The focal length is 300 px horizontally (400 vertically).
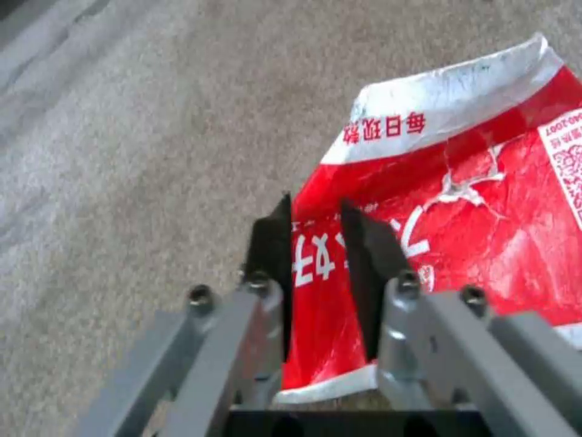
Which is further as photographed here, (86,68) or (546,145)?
(86,68)

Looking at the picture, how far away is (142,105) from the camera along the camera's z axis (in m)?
0.318

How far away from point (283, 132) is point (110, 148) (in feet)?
0.623

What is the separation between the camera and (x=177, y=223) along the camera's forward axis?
22.4cm

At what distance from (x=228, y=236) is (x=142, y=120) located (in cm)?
17.1

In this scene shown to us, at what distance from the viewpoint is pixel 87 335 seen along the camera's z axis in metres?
0.205

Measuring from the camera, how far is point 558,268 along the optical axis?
0.430 ft

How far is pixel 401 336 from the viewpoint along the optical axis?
0.274 ft

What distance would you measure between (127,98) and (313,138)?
0.788 feet

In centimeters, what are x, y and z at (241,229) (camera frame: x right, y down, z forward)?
(-3.4, 0.5, 20.3)

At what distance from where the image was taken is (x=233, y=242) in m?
0.200

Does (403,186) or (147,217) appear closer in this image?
(403,186)

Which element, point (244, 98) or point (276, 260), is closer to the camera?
point (276, 260)

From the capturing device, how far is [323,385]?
5.26 inches

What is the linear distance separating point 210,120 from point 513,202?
0.229 m

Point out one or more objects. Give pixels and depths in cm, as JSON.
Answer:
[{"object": "red-and-white wrapper", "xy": [461, 230], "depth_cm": 14.9}]

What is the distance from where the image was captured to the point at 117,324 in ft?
0.658

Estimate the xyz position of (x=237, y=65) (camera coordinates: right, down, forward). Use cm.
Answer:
(-5.3, -11.4, 29.3)
